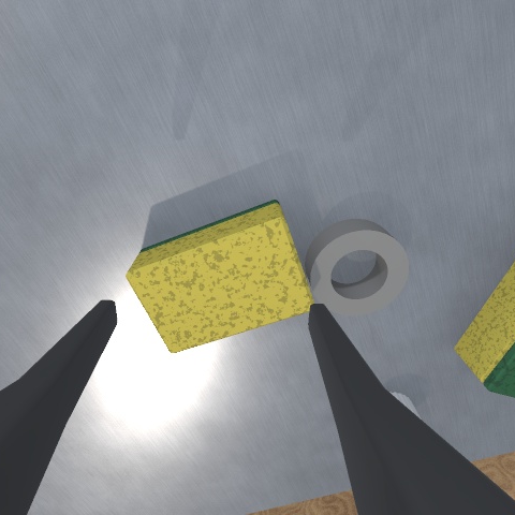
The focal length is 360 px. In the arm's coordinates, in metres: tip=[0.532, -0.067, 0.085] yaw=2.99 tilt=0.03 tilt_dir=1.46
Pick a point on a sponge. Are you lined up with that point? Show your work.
Sponge: pixel (221, 278)
Going straight down, the gripper lands at: (217, 269)
Offset right in the picture ≈ 0.003 m
Offset up in the picture ≈ -0.006 m
Picture right, in the arm's axes = (cos(yaw), sin(yaw)) = (cos(2.99), sin(2.99)) = (-0.989, 0.151)
Picture up, in the arm's axes = (-sin(yaw), cos(yaw)) = (-0.151, -0.989)
Move = offset right × picture right + offset up × picture up = 0.003 × (-0.989, 0.151) + (-0.006) × (-0.151, -0.989) = (-0.002, 0.006) m
New position = tip + move = (0.532, -0.067) + (-0.002, 0.006) = (0.530, -0.061) m
Length of the move = √((-0.002)² + 0.006²) = 0.006 m
Lined up (within 0.02 m)? 0.006 < 0.02, so yes
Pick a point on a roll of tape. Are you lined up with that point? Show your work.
Roll of tape: pixel (367, 288)
Going straight down, the gripper lands at: (217, 269)
Offset right in the picture ≈ 0.090 m
Offset up in the picture ≈ -0.024 m
Picture right, in the arm's axes = (cos(yaw), sin(yaw)) = (cos(2.99), sin(2.99)) = (-0.989, 0.151)
Picture up, in the arm's axes = (-sin(yaw), cos(yaw)) = (-0.151, -0.989)
Move = offset right × picture right + offset up × picture up = 0.090 × (-0.989, 0.151) + (-0.024) × (-0.151, -0.989) = (-0.085, 0.037) m
New position = tip + move = (0.532, -0.067) + (-0.085, 0.037) = (0.447, -0.030) m
Length of the move = √((-0.085)² + 0.037²) = 0.093 m
Lined up (within 0.02 m)? 0.093 ≥ 0.02, so no
